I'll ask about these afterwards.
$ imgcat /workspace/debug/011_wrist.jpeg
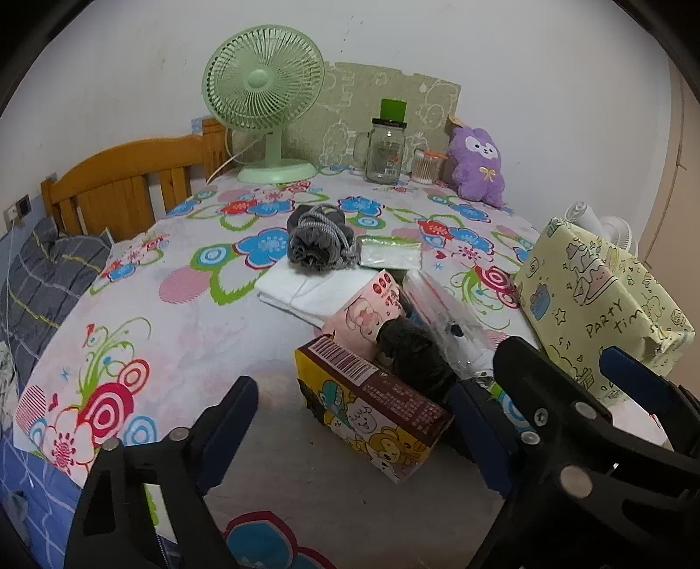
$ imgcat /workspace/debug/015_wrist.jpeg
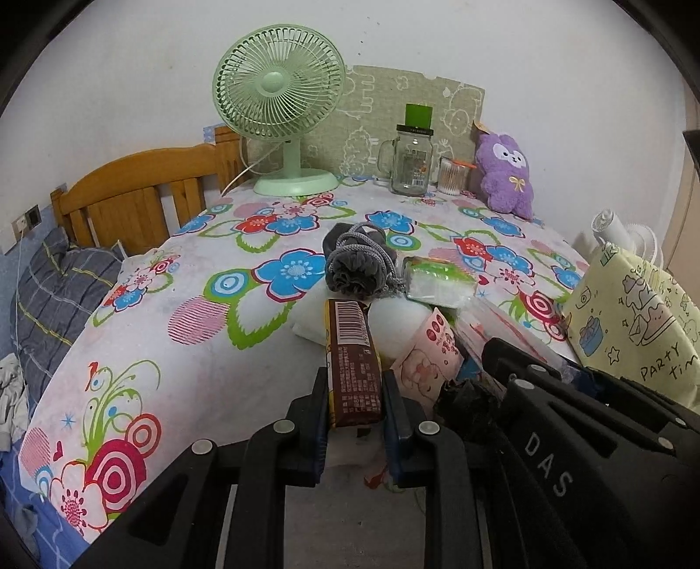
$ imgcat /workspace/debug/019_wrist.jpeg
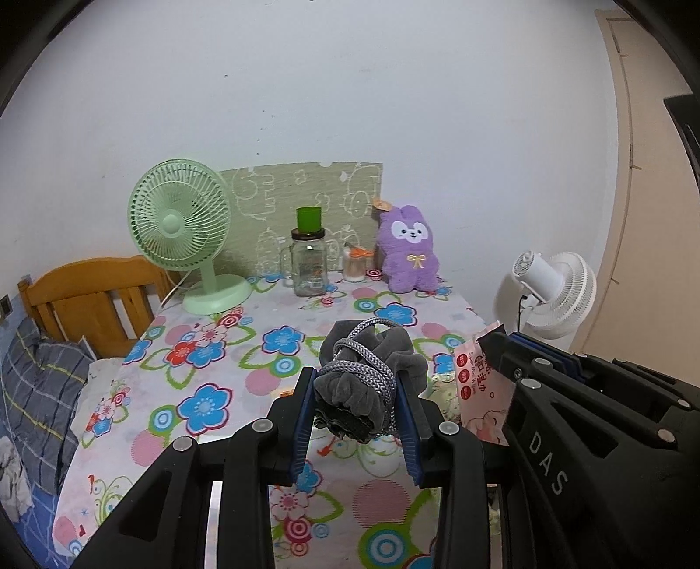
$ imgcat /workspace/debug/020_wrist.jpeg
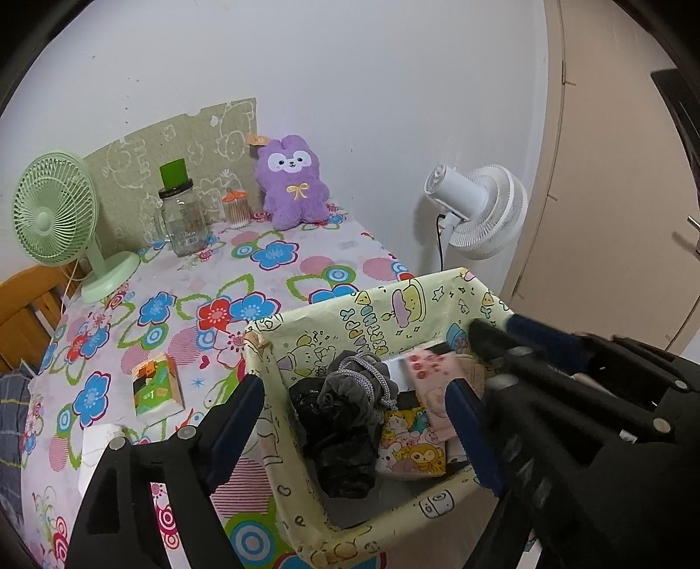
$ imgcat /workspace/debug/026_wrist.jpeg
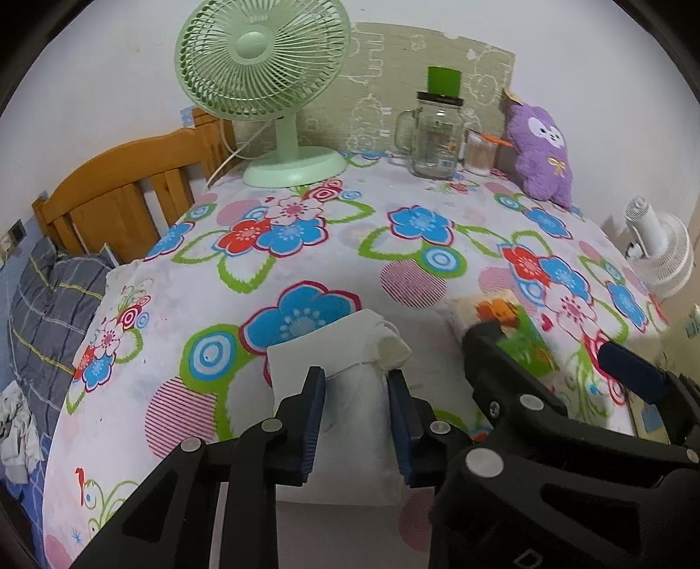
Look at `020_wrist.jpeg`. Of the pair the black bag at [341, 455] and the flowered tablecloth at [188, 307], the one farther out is the flowered tablecloth.
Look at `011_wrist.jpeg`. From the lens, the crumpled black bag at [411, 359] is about 13.8 cm away.
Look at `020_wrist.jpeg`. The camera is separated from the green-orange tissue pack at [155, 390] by 20.9 cm.
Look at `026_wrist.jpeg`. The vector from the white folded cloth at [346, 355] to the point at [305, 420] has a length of 4.4 cm.
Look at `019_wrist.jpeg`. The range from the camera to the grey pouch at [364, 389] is 10.0 cm.
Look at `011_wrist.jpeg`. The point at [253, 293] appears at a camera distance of 22.1 cm.
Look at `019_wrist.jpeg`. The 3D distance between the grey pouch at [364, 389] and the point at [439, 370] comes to 31.8 cm.
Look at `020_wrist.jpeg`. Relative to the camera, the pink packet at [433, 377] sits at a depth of 20.8 cm.
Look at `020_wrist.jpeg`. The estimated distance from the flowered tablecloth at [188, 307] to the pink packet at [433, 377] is 33.8 cm.
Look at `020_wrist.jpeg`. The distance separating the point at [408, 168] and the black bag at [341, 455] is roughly 74.6 cm.
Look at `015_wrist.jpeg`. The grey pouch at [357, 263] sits 17.2 cm from the camera.
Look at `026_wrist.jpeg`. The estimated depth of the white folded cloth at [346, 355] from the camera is 12.0 cm.
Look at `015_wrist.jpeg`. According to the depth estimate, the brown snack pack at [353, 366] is 10.6 cm from the camera.
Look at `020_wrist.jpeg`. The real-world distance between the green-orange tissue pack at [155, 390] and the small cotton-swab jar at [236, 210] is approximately 41.5 cm.
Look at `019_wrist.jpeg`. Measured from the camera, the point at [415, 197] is 65.0 cm away.
